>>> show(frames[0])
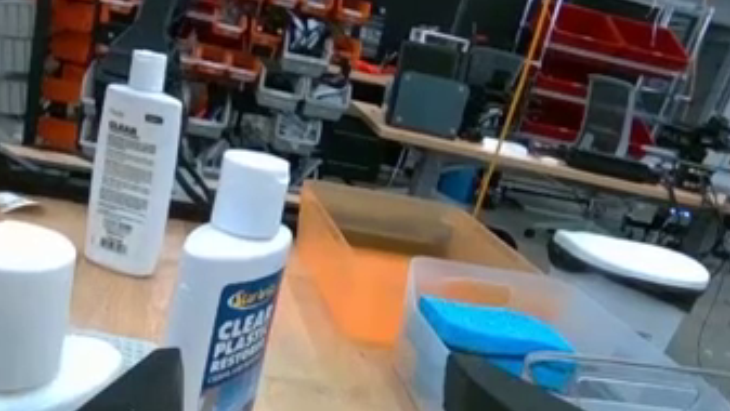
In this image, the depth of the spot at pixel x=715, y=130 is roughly 10.3 ft.
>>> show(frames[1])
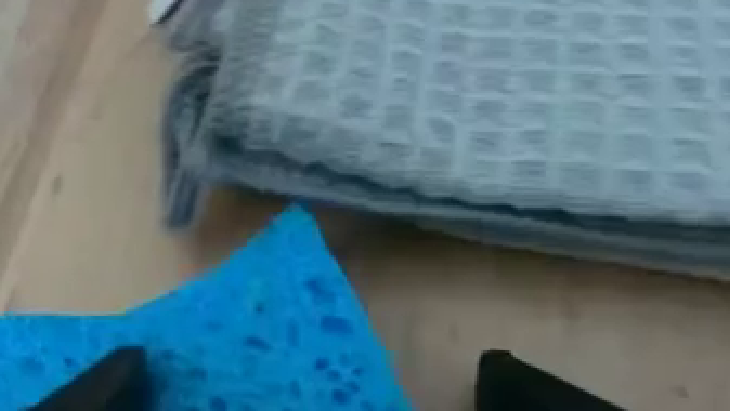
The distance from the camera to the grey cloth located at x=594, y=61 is 0.4 ft.
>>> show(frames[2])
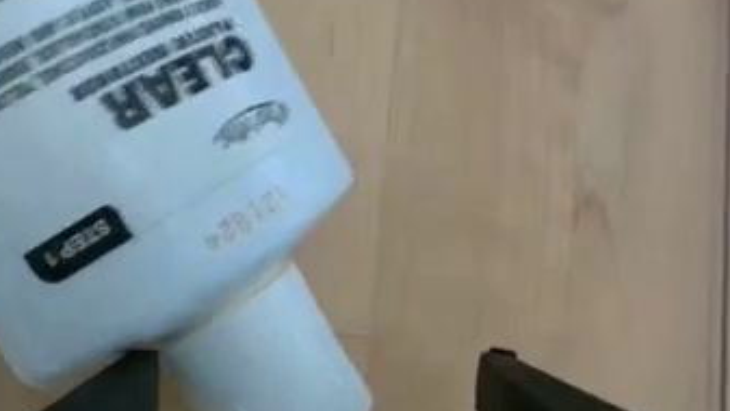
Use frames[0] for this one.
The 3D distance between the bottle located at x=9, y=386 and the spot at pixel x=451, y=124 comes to 7.7 ft.
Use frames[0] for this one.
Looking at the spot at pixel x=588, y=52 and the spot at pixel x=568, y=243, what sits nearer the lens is the spot at pixel x=568, y=243.
